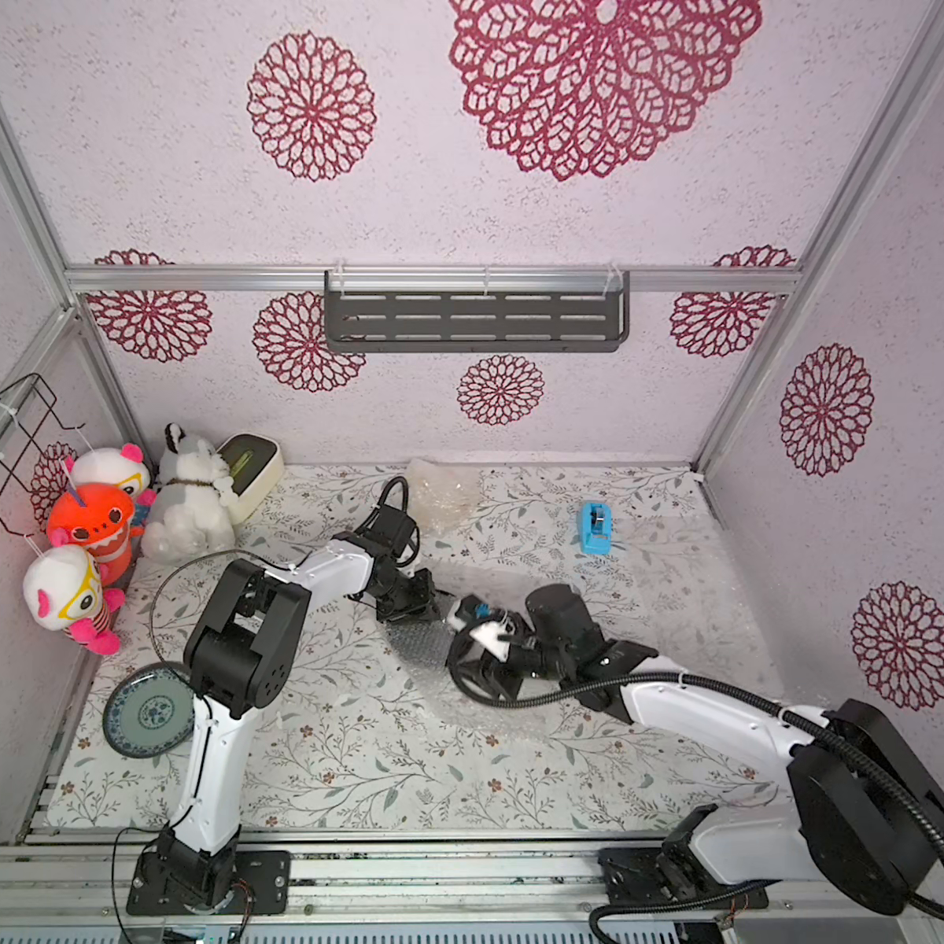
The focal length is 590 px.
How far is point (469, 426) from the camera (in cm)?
122.3
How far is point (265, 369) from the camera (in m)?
1.100
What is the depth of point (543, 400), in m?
1.170
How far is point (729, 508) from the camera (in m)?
1.223
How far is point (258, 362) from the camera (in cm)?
109.2
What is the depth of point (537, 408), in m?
1.181
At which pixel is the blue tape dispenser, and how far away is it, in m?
(597, 521), 1.104 m
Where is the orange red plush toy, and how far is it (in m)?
(94, 518), 0.907 m
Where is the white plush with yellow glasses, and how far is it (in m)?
(64, 591), 0.819 m
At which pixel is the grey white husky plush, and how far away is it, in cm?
(191, 518), 100.3 cm
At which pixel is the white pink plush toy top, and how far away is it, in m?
(125, 466), 0.960 m
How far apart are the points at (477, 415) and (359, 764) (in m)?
0.704
